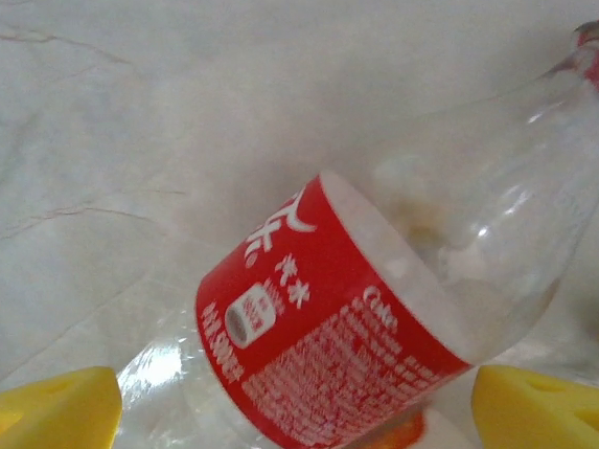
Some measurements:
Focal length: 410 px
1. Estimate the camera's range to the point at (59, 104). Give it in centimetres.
14.2
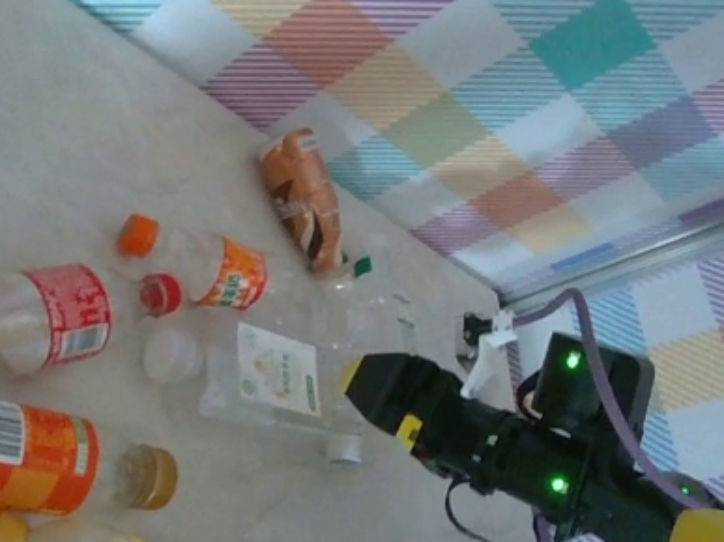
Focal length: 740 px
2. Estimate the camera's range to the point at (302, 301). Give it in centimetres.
70.6
